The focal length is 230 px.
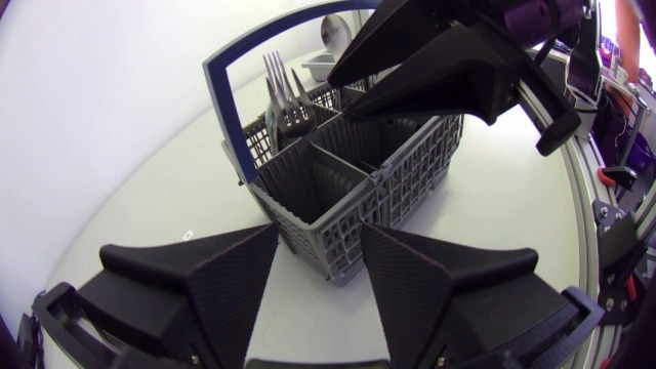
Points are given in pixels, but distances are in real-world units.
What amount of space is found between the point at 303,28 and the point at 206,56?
50.9 centimetres

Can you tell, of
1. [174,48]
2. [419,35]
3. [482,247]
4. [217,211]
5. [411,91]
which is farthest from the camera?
[174,48]

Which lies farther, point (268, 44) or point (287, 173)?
point (268, 44)

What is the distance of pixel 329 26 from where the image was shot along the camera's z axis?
258mm

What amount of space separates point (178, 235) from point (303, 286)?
21.4 centimetres

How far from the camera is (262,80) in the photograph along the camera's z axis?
72.5 centimetres

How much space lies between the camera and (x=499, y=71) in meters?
0.067

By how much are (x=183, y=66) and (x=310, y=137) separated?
572 mm

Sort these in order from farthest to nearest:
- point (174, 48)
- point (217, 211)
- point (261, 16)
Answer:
point (261, 16), point (174, 48), point (217, 211)

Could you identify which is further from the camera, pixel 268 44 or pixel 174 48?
pixel 268 44

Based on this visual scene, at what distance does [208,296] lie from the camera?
0.045 meters

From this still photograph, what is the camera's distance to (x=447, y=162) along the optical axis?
25.6cm

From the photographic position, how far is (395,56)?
13.0 centimetres

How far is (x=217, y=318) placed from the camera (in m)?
0.047

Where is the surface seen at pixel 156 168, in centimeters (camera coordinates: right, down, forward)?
(-39.2, 0.3, 46.4)

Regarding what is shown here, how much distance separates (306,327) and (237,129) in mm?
182

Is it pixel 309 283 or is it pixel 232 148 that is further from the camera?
pixel 309 283

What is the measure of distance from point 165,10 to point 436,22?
0.690 meters

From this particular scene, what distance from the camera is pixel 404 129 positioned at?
0.242m

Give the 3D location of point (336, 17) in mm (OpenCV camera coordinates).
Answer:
(23, -188, 248)

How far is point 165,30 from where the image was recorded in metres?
0.461

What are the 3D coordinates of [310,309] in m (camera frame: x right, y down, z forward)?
(-0.008, 0.136, 0.194)

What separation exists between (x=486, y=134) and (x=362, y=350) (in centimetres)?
35.9
